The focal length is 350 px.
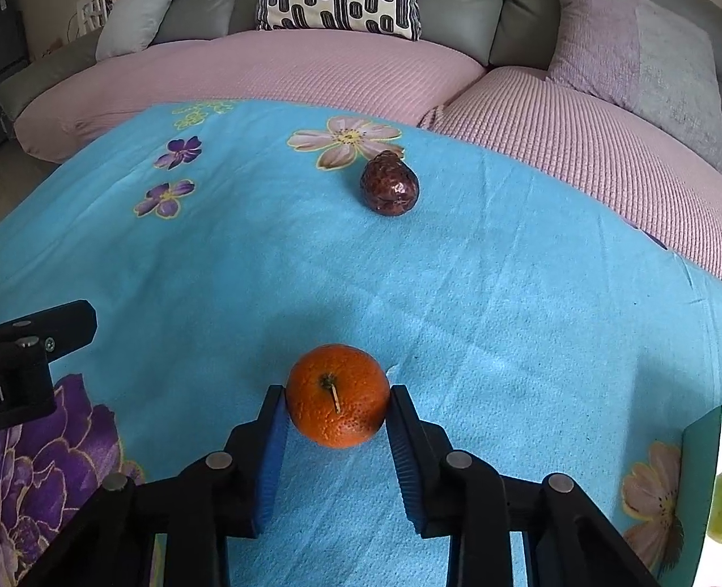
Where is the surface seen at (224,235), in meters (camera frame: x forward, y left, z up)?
(0.184, 0.077, 0.034)

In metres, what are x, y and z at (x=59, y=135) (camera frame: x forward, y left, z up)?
(0.583, 0.779, 0.434)

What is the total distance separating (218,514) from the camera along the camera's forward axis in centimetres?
6.0

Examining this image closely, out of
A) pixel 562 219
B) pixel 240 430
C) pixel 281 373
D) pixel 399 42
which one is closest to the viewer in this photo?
pixel 240 430

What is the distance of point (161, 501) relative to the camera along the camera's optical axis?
6.2 centimetres

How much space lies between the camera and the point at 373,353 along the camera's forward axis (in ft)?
0.476

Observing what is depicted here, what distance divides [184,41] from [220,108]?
96.4cm

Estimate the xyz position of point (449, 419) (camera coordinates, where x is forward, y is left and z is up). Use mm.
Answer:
(127, -35, -49)

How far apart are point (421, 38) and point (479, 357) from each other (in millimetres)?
792

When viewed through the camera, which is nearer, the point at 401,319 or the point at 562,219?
the point at 401,319

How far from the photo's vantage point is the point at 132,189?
0.697 ft

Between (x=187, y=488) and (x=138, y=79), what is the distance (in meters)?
0.744

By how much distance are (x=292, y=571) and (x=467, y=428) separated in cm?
8.4

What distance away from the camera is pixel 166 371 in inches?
5.23

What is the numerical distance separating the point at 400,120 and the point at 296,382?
341mm

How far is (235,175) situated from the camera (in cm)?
21.9

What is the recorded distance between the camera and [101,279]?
16.1 centimetres

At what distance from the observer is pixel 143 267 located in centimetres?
16.7

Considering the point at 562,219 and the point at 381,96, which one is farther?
the point at 381,96

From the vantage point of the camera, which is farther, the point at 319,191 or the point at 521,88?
the point at 521,88

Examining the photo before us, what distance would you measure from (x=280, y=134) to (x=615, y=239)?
26.7cm

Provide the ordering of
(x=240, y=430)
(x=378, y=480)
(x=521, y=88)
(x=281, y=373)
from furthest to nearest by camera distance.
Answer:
(x=521, y=88) → (x=281, y=373) → (x=378, y=480) → (x=240, y=430)

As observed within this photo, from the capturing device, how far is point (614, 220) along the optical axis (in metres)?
0.210
